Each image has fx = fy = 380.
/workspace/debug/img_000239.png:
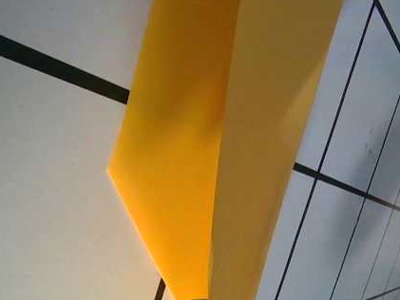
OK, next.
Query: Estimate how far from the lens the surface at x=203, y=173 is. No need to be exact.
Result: 12 centimeters.
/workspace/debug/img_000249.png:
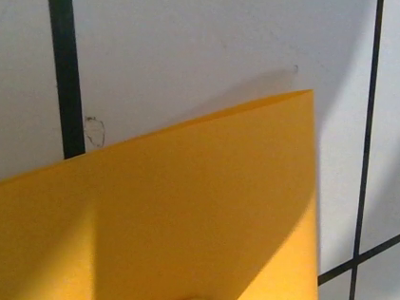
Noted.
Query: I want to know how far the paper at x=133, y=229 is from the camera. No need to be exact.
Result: 7 centimeters.
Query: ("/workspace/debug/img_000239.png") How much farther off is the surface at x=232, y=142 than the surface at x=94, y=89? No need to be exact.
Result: 4 centimeters.
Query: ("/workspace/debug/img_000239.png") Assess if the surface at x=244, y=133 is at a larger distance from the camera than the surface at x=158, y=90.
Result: Yes.
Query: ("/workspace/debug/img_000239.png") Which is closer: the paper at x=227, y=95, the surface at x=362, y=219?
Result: The paper at x=227, y=95.
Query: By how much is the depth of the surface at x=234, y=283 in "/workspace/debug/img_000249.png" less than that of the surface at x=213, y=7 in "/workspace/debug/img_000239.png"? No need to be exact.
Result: 2 centimeters.
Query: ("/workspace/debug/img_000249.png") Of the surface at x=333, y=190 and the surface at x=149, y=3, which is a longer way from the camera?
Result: The surface at x=333, y=190.
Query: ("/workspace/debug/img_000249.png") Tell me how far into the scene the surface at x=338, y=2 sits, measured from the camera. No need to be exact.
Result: 11 centimeters.
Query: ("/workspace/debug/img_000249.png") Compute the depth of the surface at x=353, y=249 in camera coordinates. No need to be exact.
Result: 13 centimeters.
